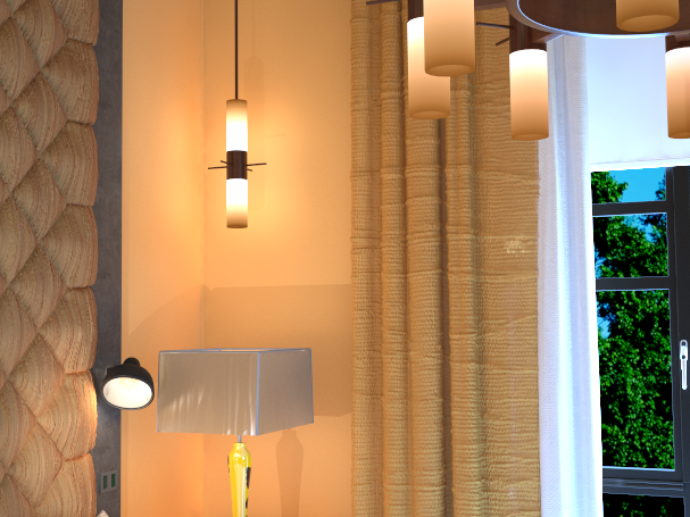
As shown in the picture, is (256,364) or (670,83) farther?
(256,364)

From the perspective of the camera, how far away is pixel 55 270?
3363 mm

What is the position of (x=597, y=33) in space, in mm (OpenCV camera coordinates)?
(550, -491, 2221)

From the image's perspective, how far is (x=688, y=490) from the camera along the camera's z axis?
12.8ft

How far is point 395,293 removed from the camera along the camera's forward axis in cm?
389

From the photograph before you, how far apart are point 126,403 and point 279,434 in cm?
84

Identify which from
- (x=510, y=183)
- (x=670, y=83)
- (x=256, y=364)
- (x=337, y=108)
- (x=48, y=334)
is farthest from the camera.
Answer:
(x=337, y=108)

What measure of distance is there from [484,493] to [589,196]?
118 centimetres

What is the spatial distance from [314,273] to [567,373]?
1.14 m

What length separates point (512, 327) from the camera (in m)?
3.77

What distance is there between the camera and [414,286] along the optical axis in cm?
385

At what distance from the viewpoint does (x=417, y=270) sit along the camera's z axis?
3.85m

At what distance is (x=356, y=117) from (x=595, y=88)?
3.18 feet

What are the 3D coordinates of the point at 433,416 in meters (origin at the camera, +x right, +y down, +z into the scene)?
(0.33, 0.59, 3.80)

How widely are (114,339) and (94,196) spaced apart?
54 cm

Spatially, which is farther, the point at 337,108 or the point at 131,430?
the point at 337,108

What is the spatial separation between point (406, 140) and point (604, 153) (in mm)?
810

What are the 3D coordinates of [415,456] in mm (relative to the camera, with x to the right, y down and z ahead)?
(265, 747, 3813)

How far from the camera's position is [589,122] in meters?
4.09

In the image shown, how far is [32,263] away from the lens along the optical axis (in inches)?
129

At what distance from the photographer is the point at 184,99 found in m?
4.37

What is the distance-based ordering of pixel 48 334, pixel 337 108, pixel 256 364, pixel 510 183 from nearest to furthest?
pixel 48 334 → pixel 256 364 → pixel 510 183 → pixel 337 108
